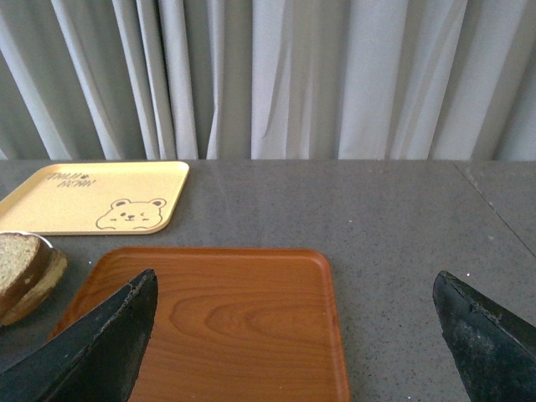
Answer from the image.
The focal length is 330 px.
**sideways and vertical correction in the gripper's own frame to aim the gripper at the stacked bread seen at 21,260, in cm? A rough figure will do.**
left 27, then down 16

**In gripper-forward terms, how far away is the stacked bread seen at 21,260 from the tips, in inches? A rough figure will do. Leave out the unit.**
8

